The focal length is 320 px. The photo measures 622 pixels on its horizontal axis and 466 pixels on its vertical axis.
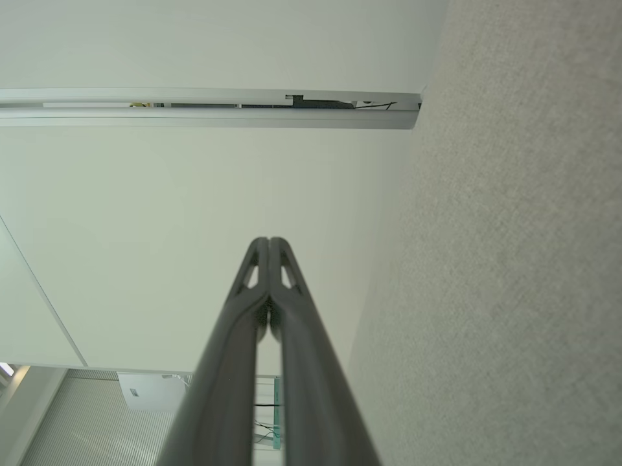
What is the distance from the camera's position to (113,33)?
0.539m

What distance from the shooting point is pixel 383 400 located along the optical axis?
425 millimetres

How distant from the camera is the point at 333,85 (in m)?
0.614

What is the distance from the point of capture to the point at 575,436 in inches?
6.05

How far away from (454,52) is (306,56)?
37.4 cm

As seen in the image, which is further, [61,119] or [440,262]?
[61,119]

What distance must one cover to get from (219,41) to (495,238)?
56.7 cm

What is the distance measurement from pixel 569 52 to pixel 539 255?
0.099 meters

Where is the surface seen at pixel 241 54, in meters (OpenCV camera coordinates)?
(-0.127, -0.330, 0.571)

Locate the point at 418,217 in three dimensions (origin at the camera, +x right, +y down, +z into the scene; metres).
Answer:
(0.105, -0.015, 0.330)

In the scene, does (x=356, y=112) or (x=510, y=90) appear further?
(x=356, y=112)

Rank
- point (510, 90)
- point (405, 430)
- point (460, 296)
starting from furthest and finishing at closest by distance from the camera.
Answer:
point (405, 430), point (460, 296), point (510, 90)

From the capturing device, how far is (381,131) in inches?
26.56

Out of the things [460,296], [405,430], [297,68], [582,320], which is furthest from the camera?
[297,68]

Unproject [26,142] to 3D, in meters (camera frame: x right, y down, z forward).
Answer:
(-0.656, -0.210, 0.649)

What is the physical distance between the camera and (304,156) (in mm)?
697

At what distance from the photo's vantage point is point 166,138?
66.3cm

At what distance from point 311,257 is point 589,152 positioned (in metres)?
0.734

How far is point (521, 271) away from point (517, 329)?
0.109 ft

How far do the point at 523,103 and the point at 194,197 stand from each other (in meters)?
0.690

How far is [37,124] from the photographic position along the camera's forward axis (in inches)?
24.32

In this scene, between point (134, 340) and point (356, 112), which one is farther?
point (134, 340)

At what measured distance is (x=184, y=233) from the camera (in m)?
0.811
